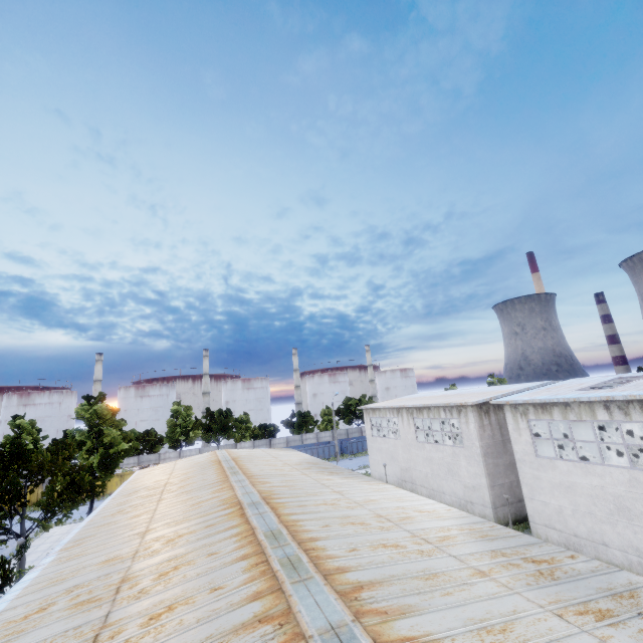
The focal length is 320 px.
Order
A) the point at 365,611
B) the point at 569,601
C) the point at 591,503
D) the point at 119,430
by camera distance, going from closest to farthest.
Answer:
1. the point at 365,611
2. the point at 569,601
3. the point at 591,503
4. the point at 119,430

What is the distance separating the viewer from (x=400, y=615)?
16.8ft

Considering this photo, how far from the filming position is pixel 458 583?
6.17 meters

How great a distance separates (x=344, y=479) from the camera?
16.1 meters

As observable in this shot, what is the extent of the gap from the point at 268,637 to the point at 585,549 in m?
18.9

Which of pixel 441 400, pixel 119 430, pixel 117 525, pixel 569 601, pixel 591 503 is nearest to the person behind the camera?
pixel 569 601

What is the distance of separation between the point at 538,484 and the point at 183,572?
19.0 meters

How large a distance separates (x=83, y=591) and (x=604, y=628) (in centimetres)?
1045

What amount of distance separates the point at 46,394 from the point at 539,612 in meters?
92.9

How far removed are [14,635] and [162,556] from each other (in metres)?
2.91

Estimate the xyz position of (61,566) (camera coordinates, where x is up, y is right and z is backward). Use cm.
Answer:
(-720, -764, -946)

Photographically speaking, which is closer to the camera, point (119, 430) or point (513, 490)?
point (513, 490)

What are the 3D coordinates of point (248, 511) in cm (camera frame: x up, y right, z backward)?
(-635, -243, -1072)

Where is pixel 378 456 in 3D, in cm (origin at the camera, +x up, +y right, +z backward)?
(-1434, 603, -3412)

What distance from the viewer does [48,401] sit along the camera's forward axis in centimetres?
7119

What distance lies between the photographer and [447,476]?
2469 centimetres

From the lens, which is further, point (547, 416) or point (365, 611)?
point (547, 416)

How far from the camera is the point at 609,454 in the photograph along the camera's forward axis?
859 inches

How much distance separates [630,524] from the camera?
14.3m

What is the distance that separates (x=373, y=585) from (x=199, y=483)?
1332 centimetres

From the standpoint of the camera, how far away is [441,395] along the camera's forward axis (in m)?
31.4

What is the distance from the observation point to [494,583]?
20.3 feet
